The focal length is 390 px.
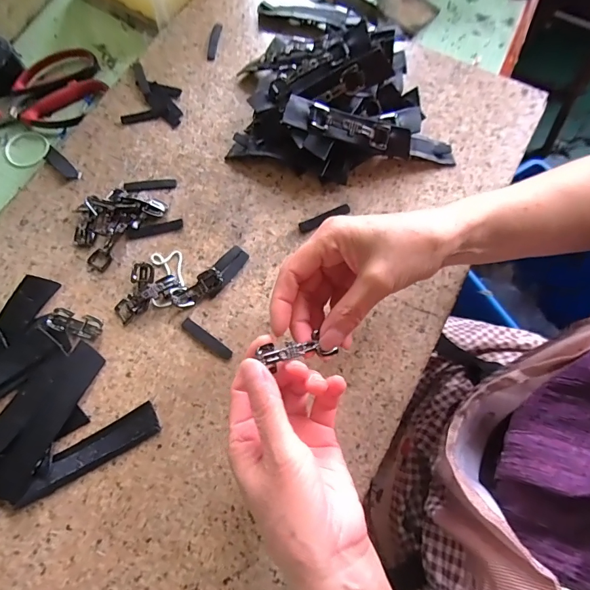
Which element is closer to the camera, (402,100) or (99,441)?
(99,441)

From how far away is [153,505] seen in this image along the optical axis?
27.6cm

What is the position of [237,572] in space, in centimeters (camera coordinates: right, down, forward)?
(-3.9, 18.9, 26.2)

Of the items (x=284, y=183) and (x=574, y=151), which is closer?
(x=284, y=183)

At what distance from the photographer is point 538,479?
0.20m

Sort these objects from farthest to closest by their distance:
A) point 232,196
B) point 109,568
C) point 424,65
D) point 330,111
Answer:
point 424,65
point 232,196
point 330,111
point 109,568

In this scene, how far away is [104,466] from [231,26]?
441 millimetres

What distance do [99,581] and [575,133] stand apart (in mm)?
1728

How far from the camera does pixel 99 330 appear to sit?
310 millimetres

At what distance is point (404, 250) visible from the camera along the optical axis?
0.23 meters

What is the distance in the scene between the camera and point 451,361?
467 mm

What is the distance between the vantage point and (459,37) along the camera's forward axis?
1.444 ft

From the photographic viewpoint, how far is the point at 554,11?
3.903ft

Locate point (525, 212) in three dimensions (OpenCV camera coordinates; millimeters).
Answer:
(158, -57, 265)

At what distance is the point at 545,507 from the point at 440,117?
13.11 inches

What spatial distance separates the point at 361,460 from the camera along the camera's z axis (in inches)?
11.12

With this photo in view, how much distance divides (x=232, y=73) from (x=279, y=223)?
0.18 meters

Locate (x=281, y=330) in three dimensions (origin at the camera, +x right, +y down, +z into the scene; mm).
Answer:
(-9, 22, 247)

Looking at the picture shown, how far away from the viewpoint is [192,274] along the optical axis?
32.8cm

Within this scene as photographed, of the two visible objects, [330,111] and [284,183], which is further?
[284,183]

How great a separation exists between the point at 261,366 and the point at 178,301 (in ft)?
0.41

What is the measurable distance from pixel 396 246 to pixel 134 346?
21.7 cm

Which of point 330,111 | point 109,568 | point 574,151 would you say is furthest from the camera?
point 574,151
